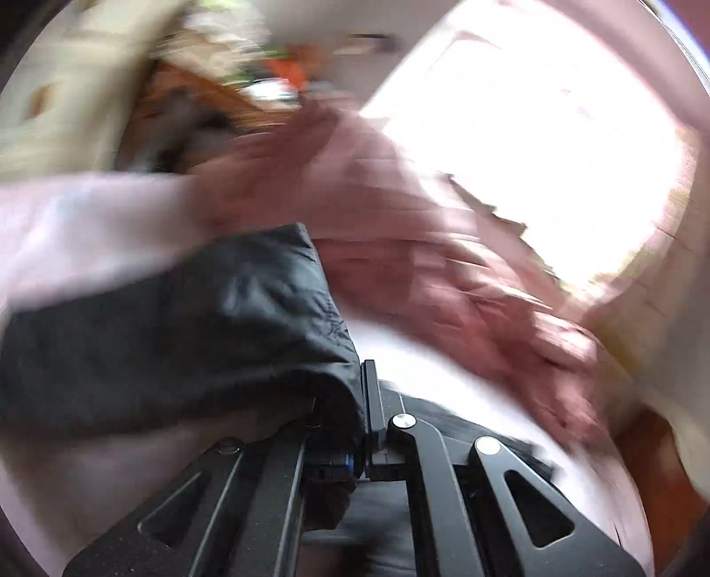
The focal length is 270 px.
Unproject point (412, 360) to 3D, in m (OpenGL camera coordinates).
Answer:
(0.096, -0.102, -0.418)

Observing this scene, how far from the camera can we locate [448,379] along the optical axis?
0.45 metres

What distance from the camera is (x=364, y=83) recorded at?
42.23 inches

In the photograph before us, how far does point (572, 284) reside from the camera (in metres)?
1.06

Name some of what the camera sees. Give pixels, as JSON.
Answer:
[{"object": "sleeve", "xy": [177, 337]}]

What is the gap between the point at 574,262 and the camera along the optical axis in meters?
1.07

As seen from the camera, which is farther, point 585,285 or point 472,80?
point 472,80

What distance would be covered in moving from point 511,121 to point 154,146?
1.68 meters

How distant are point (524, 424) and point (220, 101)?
4.160 feet

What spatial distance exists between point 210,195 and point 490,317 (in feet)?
2.01

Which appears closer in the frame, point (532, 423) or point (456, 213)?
point (456, 213)

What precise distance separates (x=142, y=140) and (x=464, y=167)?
1426 mm

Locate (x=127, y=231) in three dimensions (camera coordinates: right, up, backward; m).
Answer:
(-0.254, 0.072, -0.225)

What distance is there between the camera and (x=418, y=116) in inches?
47.53

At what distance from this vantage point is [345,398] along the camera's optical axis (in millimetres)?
80

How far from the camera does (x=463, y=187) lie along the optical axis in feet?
3.85

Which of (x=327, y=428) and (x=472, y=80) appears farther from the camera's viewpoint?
(x=472, y=80)

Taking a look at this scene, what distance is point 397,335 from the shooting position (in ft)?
1.48
